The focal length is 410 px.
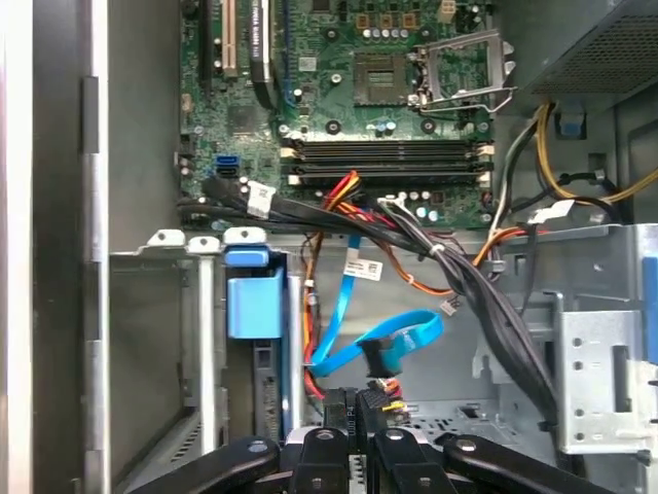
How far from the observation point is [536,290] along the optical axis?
25.4 centimetres

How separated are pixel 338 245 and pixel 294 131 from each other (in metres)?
0.096

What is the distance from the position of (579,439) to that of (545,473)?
0.099 m

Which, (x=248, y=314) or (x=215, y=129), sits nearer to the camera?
(x=248, y=314)

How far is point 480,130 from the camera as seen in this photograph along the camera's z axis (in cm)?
31.9

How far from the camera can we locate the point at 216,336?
0.180 m

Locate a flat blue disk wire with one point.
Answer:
(386, 341)

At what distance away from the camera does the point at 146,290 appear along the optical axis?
260 millimetres

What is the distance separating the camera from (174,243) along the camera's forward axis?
6.86 inches

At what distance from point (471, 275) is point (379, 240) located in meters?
0.059

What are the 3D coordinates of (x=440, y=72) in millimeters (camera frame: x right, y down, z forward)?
(90, -141, 320)

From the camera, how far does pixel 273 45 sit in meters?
0.252

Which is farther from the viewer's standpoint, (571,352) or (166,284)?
(166,284)

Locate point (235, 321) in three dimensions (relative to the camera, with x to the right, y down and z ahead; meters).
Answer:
(-0.039, 0.030, 0.174)

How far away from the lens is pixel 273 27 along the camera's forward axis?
0.251 meters

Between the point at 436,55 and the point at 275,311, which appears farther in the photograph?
the point at 436,55

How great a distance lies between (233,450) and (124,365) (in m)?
0.150

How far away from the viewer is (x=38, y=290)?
15.8cm
